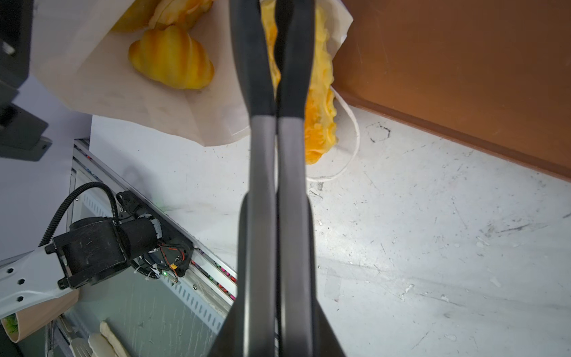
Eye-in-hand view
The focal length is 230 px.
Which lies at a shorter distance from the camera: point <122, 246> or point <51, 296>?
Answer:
Point <51, 296>.
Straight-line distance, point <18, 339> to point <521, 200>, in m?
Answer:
0.918 meters.
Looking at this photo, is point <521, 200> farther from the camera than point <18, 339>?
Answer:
Nope.
